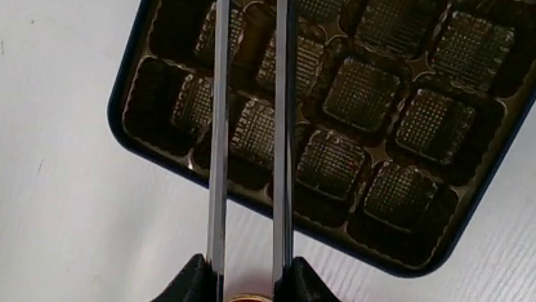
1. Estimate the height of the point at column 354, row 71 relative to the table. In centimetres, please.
2.0 cm
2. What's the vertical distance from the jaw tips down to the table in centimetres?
15.1 cm
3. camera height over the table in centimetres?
29.0 cm
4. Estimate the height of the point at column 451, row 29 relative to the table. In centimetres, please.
2.3 cm
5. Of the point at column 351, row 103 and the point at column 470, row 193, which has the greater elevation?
The point at column 470, row 193
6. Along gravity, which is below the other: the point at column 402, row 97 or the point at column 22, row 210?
The point at column 22, row 210
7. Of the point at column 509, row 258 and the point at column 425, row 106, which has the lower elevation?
The point at column 509, row 258
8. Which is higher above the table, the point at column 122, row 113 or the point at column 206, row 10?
The point at column 122, row 113
